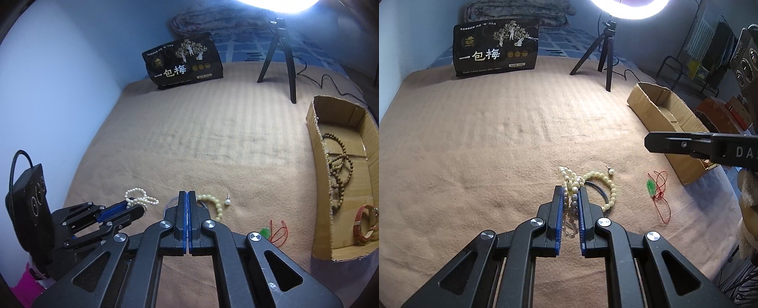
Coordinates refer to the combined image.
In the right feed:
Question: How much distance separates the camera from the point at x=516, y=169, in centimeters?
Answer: Approx. 21.3 cm.

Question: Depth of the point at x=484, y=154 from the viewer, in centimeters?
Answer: Approx. 21.5 cm.

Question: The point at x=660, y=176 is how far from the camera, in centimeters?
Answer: Approx. 25.6 cm.

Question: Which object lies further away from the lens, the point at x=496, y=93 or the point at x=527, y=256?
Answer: The point at x=496, y=93.

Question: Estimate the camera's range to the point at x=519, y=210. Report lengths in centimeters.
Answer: Approx. 18.0 cm.

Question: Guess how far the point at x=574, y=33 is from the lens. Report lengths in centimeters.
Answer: Approx. 101.0 cm.

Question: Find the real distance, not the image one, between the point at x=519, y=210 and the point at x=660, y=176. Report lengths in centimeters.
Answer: Approx. 24.1 cm.

